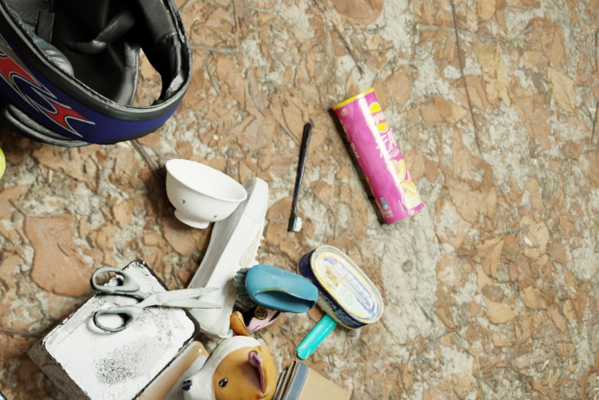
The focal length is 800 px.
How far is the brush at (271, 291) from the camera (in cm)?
107.6
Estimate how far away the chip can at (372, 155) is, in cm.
128.7
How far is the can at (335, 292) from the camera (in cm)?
122.0
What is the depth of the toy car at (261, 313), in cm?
115.8
